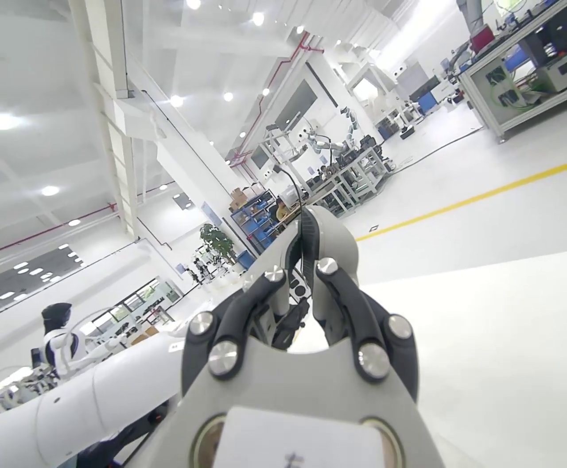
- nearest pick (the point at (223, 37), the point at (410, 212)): the point at (410, 212)
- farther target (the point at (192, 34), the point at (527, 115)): the point at (192, 34)
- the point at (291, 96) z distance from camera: 19.0 ft
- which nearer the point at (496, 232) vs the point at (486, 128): the point at (496, 232)
